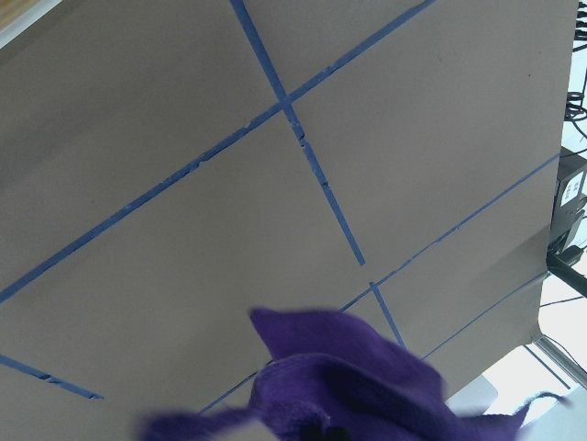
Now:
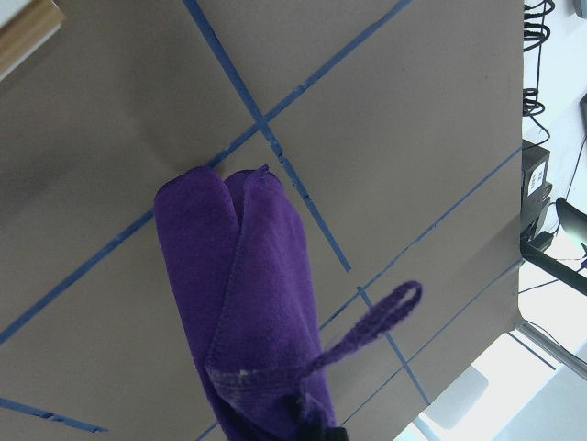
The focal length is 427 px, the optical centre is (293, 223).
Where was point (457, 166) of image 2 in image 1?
[488, 168]
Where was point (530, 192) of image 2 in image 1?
[564, 202]
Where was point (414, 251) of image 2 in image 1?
[433, 252]
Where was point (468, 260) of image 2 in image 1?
[489, 267]
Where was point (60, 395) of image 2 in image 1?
[61, 358]
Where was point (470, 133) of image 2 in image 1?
[506, 134]
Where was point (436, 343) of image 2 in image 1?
[447, 348]
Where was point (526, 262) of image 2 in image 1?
[551, 275]
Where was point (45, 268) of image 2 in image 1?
[52, 231]
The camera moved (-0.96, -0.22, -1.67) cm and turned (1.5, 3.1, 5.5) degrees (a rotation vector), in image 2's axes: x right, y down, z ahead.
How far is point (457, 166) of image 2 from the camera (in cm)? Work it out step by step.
Match in image 1: (488, 168)
Lens distortion: small
Without the rotation = (488, 168) rotated by (-1.5, -3.1, -5.5) degrees = (455, 164)
Shift in x = 455 - 457 = -2 px, too small to triangulate
Depth by eye ≈ 70.1 cm
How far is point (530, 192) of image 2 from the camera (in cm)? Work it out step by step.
Match in image 1: (564, 202)
Lens distortion: small
Without the rotation = (564, 202) rotated by (-1.5, -3.1, -5.5) degrees = (530, 190)
Shift in y = 190 - 192 = -2 px, too small to triangulate
Depth by eye ≈ 98.1 cm
